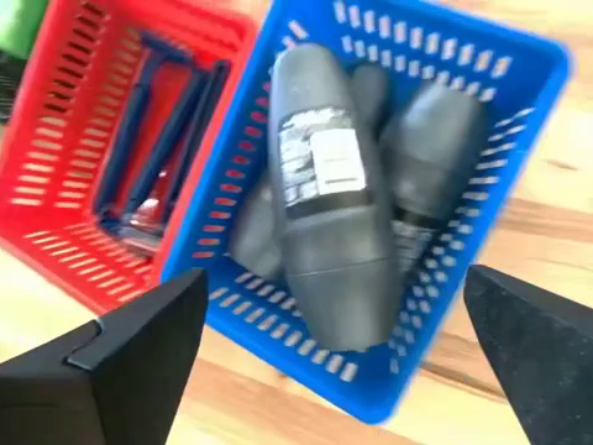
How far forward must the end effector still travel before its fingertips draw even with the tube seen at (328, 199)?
The tube seen at (328, 199) is 0.035 meters ahead.

